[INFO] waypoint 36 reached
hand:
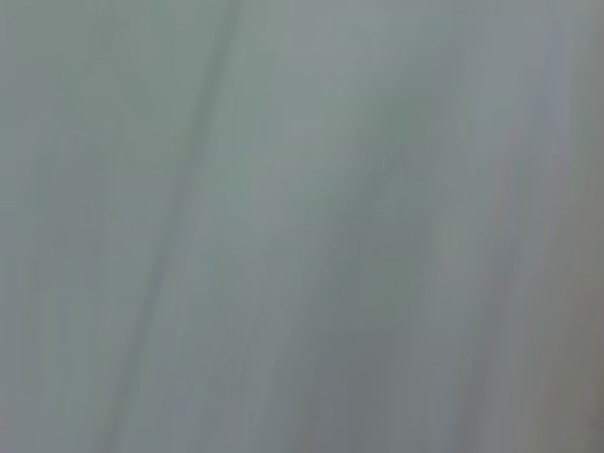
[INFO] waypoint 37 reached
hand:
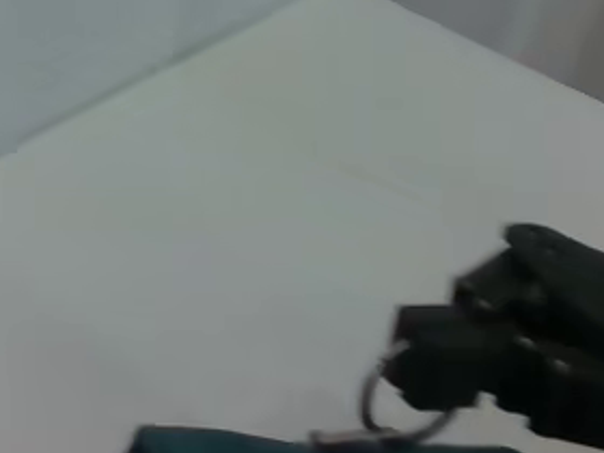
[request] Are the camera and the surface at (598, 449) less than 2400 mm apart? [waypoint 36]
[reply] yes
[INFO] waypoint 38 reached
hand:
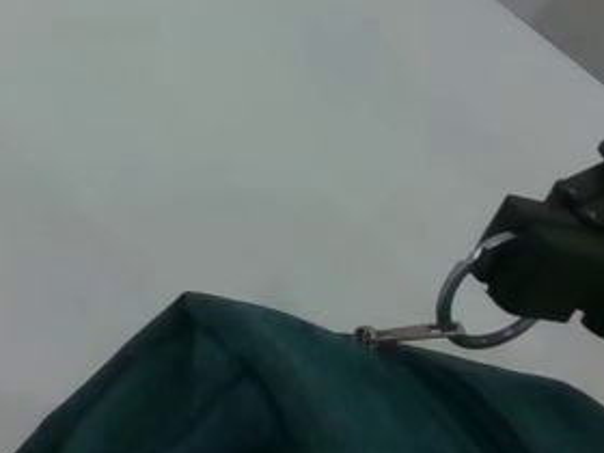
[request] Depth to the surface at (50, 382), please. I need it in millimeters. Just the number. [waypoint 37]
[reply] 536
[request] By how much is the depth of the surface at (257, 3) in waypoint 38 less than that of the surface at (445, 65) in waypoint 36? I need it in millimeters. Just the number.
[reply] 367
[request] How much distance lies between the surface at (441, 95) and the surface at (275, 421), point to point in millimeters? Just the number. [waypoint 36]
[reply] 322
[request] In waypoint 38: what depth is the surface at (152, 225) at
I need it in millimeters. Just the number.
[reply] 534
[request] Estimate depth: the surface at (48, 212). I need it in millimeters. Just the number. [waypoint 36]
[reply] 651
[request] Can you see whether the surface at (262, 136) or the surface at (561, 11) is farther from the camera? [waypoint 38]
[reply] surface at (561, 11)
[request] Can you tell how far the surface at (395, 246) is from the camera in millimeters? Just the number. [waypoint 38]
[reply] 615
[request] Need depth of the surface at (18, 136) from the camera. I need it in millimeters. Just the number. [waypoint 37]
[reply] 646
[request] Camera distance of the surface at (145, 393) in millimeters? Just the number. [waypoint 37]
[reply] 547
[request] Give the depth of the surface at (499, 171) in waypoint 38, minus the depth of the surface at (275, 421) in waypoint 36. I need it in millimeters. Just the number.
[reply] -181
